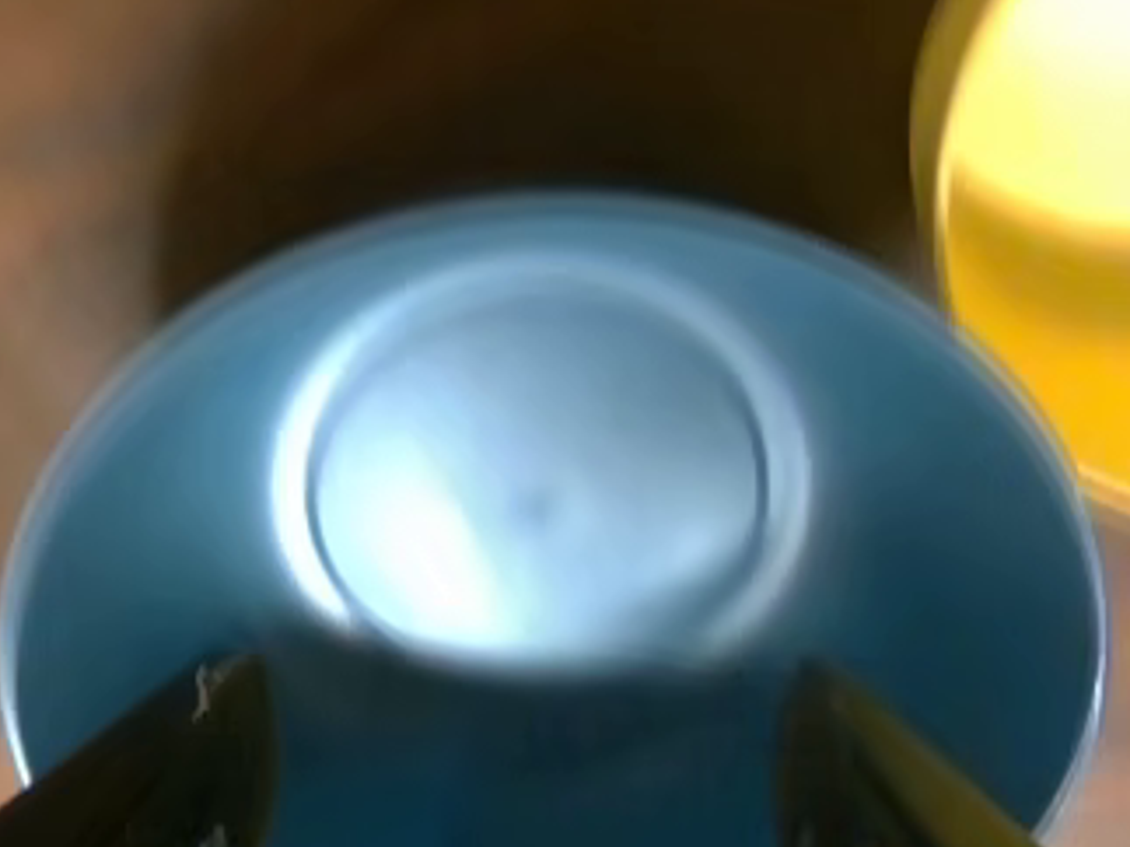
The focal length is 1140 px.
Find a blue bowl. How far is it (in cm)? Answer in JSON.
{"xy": [561, 460], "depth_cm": 22.4}
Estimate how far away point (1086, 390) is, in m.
0.21
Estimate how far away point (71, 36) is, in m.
0.20
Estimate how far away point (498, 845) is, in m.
0.23
